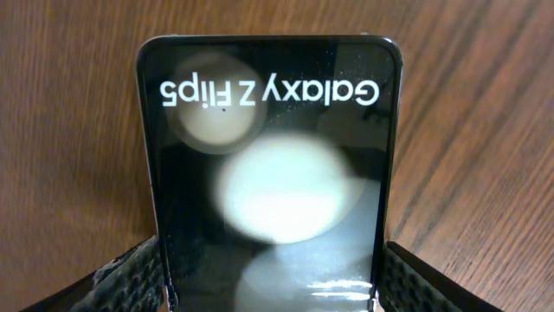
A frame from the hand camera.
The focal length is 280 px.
left-right and up-down from the gripper's centerline to the phone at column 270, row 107 = left by 0.1 cm; up by 5.1 cm
depth of the phone = 7.4 cm
